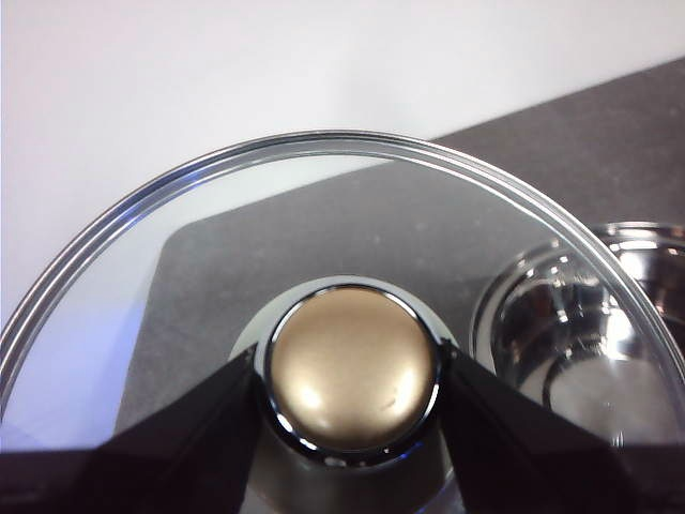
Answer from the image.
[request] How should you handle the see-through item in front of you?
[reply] Hold it by the knob, gently.
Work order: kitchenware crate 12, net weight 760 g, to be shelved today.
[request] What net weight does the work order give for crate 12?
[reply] 760 g
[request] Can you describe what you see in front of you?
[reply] A clear, round lid with a metal rim and a gold-coloured knob fills most of my view, with dark gripper fingers on either side of the knob. Behind it is a dark grey surface with a rounded corner, lying against a white background. A shiny metal container is on the right, partly seen through the lid.
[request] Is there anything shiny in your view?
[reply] Yes, there is.
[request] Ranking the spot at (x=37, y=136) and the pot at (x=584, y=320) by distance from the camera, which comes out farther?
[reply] Between the pot at (x=584, y=320) and the spot at (x=37, y=136), the one that lies farther from the camera is the spot at (x=37, y=136).
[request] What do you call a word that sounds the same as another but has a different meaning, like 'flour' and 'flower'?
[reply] It is called a homophone.
